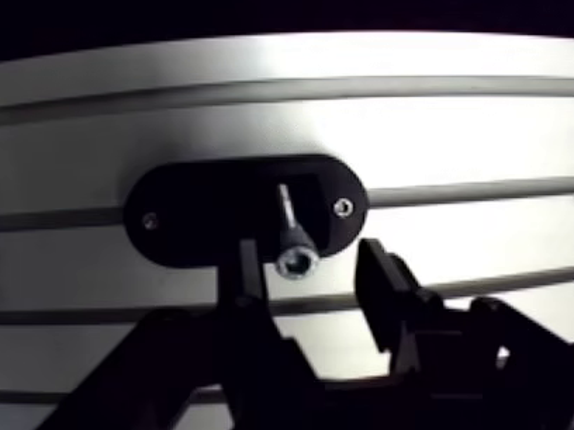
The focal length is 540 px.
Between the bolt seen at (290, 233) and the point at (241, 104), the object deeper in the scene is the point at (241, 104).
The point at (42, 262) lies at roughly 23 centimeters from the camera.
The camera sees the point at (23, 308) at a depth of 24 centimeters.
